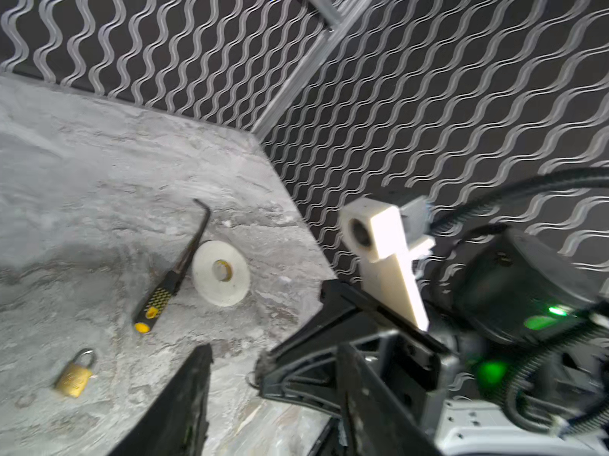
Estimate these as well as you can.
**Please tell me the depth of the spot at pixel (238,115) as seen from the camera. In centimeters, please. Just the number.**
79.0

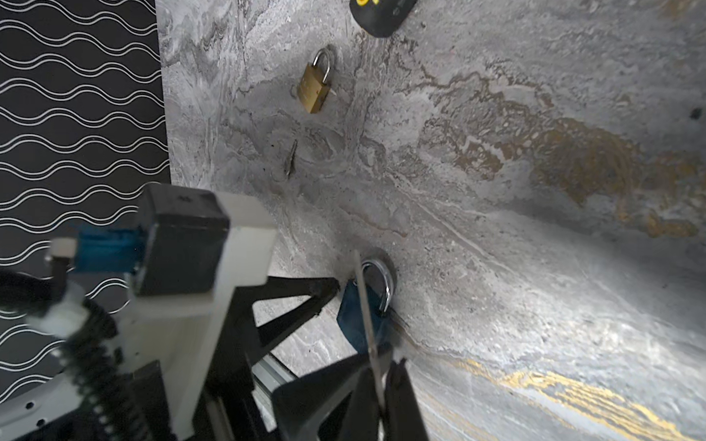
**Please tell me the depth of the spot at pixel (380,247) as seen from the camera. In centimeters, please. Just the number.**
21.7

